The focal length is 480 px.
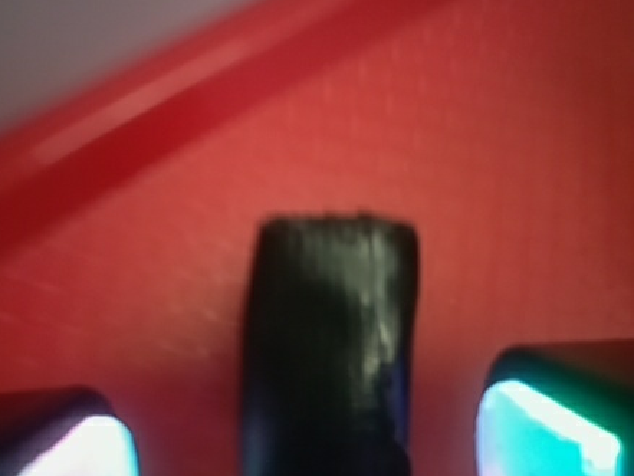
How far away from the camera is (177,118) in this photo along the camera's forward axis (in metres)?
0.10

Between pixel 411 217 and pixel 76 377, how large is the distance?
0.256ft

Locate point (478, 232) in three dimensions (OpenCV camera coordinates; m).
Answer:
(0.038, -0.001, 0.111)

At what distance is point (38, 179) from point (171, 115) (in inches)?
1.15

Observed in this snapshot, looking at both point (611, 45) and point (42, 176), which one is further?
point (611, 45)

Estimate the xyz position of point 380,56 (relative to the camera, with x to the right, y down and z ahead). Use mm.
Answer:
(15, -44, 115)

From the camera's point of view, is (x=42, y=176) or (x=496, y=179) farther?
(x=496, y=179)

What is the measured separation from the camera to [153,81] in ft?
0.31

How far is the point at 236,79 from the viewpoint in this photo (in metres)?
0.10

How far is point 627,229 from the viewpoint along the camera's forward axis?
0.386 ft

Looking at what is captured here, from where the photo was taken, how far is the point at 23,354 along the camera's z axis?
9.0 cm

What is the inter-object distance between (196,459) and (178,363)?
0.76 inches

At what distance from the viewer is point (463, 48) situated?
4.71 inches

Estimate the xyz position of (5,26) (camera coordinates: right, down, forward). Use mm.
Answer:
(-70, -47, 101)

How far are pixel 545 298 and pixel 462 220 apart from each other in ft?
0.09

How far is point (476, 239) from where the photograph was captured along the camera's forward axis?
0.361 ft

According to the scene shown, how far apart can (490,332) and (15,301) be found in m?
0.10

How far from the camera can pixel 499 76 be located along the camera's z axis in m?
0.12

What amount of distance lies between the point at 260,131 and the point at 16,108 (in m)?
0.05

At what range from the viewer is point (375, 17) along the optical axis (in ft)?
0.37
